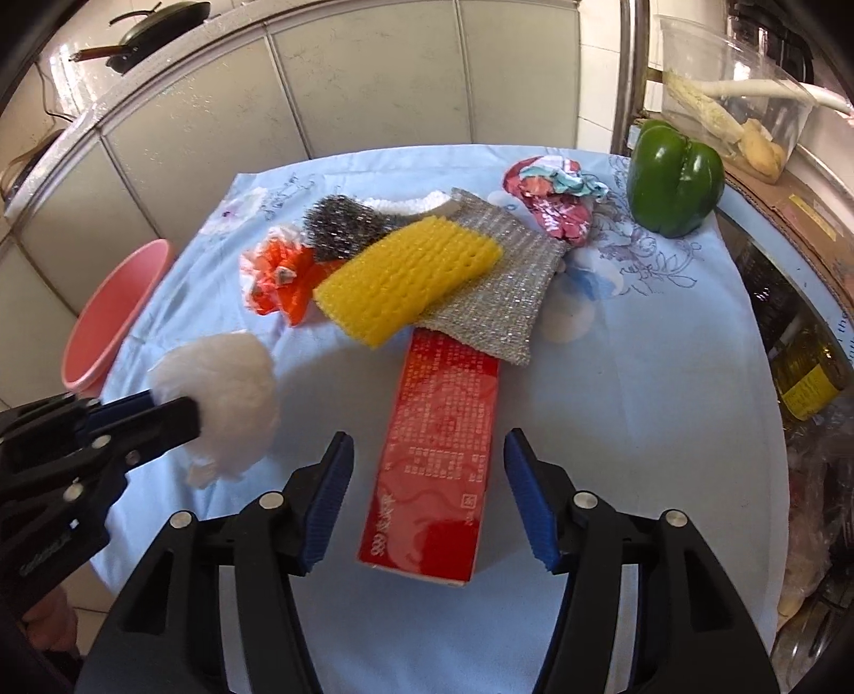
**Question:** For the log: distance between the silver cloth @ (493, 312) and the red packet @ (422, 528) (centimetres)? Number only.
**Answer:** 9.1

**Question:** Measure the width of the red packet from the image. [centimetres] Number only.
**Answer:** 3.9

